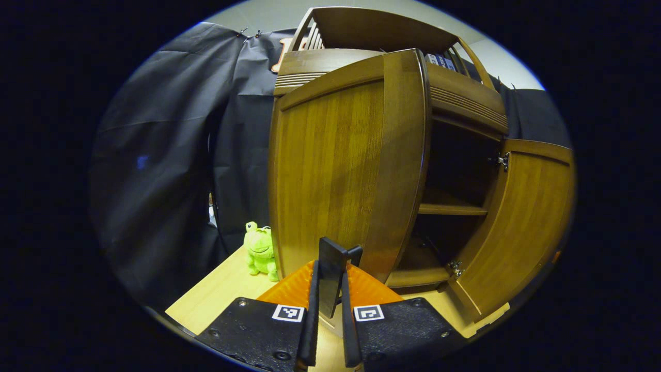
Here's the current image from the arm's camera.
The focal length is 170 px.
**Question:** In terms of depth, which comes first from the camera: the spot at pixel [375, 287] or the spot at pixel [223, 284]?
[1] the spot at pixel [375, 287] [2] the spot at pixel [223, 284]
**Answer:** [1]

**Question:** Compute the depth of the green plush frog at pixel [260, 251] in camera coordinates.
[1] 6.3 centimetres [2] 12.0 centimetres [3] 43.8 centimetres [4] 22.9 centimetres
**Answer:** [3]

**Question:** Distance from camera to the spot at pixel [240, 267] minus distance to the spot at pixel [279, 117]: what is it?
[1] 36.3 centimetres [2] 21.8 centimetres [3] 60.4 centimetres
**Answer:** [2]

